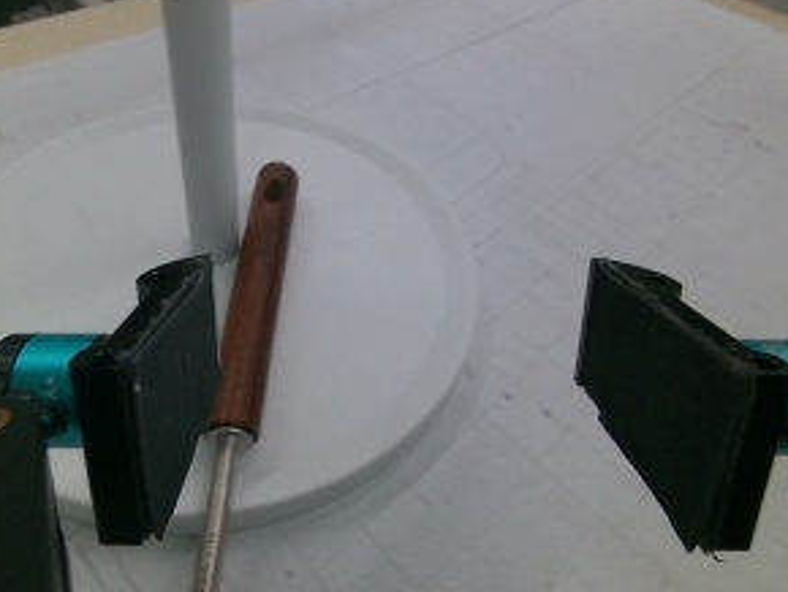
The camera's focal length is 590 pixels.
Input: If the camera pans right, will the wooden handle drift toward the middle of the frame? Answer in JSON.
Output: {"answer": "no"}
Input: Would pulling the wooden handle to the left bring it closer to the centre of the photo? Answer in JSON.
Output: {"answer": "no"}
Input: Zoomed in at the top of this image and scrolling down, which of the thin metal shaft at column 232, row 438 or the wooden handle comes into view first? Answer in JSON.
Output: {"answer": "the wooden handle"}
Input: If the camera were level and pointing due south, would the thin metal shaft be toward the east or west? Answer in JSON.
Output: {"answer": "east"}
